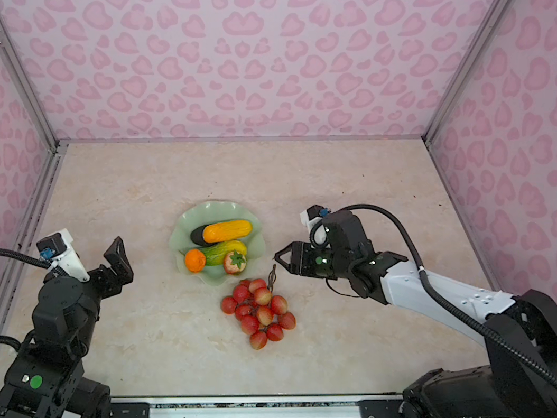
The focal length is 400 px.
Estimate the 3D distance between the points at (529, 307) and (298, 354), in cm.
46.6
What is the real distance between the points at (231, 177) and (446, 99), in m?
0.66
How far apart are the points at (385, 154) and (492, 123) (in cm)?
28.3
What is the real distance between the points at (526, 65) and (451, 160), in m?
0.35
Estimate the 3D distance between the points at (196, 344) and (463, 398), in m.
0.49
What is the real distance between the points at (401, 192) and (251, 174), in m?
0.42
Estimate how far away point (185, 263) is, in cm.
90.8
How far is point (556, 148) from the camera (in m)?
0.82
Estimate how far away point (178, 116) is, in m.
1.21
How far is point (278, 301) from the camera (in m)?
0.81
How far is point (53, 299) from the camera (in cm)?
52.1
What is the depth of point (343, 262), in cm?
72.7
